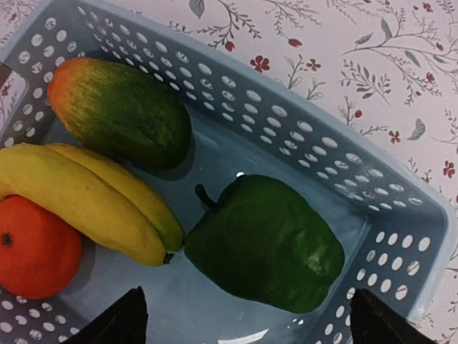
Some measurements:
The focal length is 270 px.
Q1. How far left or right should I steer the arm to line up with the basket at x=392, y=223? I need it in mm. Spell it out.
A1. Right: ninety-five millimetres

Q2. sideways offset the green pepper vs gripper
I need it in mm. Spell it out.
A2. Right: five millimetres

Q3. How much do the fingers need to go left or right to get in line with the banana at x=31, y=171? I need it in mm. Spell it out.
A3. Left: one hundred twenty-four millimetres

